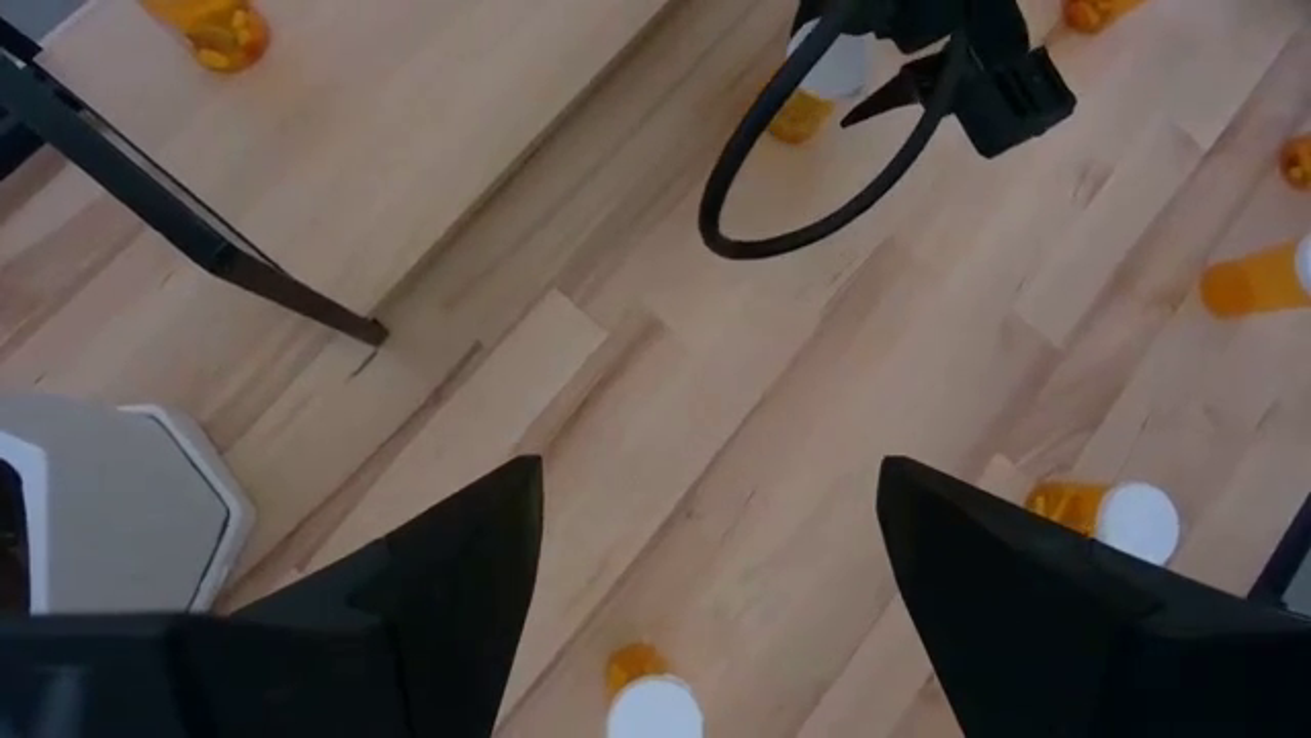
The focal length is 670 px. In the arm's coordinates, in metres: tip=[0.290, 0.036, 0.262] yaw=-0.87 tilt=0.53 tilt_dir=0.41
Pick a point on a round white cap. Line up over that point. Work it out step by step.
Round white cap: at (834, 80)
Where the gripper would land: (601, 483)
Error right in the image ≈ 0.115 m
Error up in the image ≈ 0.209 m
Image right, in the arm's axes = (cos(yaw), sin(yaw)) = (cos(-0.87), sin(-0.87)) = (0.645, -0.764)
Image up, in the arm's axes = (-sin(yaw), cos(yaw)) = (0.764, 0.645)
Move = error right × image right + error up × image up = 0.115 × (0.645, -0.764) + 0.209 × (0.764, 0.645) = (0.234, 0.047) m
Target = tip + move = (0.290, 0.036) + (0.234, 0.047) = (0.524, 0.083) m
Distance to move = √(0.234² + 0.047²) = 0.239 m
Lined up already (within 0.02 m)? 0.239 ≥ 0.02, so no
